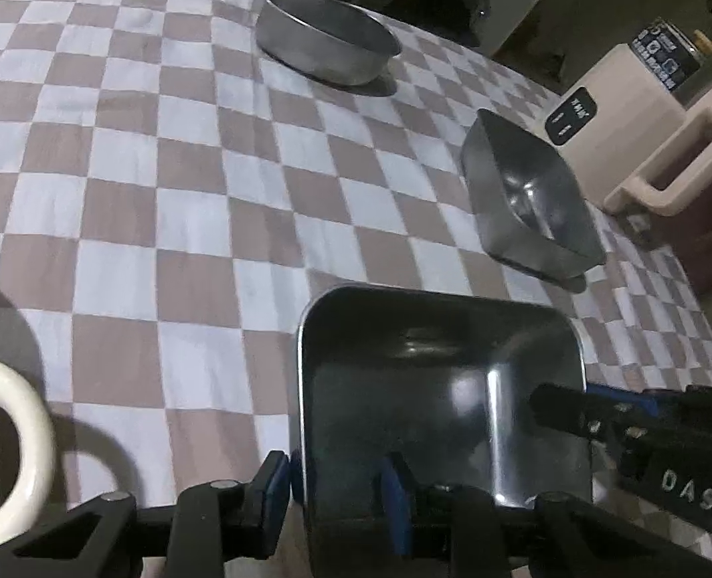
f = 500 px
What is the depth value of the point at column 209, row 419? It's roughly 190 millimetres from the lens.
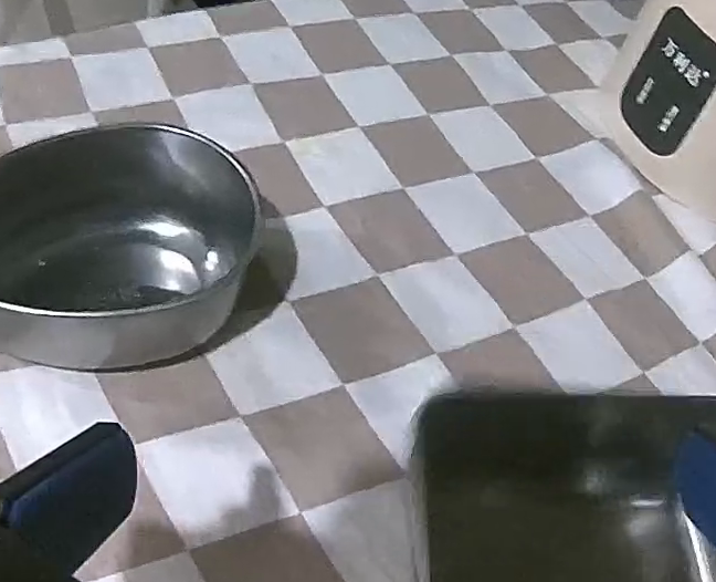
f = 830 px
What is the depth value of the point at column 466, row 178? It's roughly 368 millimetres from the lens.
